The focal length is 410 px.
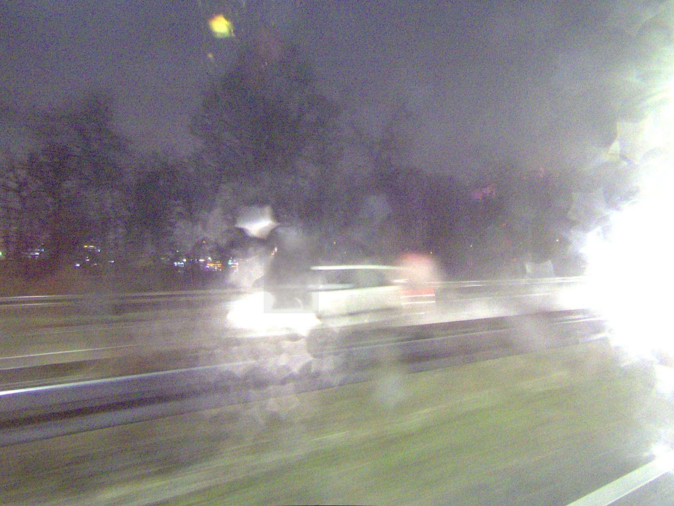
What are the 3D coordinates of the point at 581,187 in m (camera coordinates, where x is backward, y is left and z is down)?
(-39.55, -22.95, -5.96)

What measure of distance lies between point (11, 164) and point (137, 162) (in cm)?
1865

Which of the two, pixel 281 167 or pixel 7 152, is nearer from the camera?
pixel 281 167

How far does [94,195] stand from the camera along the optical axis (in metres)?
26.4

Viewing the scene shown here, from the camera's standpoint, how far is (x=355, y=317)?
836 centimetres

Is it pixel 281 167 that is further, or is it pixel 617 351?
pixel 281 167

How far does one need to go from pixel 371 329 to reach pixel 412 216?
19.3 m

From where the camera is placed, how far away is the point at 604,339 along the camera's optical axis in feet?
21.0

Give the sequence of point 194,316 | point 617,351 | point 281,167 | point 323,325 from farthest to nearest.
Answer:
1. point 281,167
2. point 194,316
3. point 323,325
4. point 617,351

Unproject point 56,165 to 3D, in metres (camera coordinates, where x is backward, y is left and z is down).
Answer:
(-25.81, 17.66, -5.28)

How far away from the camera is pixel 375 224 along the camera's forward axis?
25.0 metres

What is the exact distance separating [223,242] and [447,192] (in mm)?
29342

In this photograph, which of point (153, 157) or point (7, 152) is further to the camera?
point (7, 152)

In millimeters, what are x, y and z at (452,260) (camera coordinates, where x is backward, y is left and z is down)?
(-25041, -6919, 441)

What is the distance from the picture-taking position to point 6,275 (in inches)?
536

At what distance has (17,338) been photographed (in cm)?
1001

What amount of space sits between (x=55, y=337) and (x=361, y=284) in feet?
27.0

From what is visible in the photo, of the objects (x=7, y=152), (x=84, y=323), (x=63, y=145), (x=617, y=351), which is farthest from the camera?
(x=7, y=152)

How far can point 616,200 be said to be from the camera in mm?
36510

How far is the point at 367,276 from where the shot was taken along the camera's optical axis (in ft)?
28.4

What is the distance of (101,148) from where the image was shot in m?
25.9

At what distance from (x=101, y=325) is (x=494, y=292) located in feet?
55.9

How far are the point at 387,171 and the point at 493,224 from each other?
7628 mm
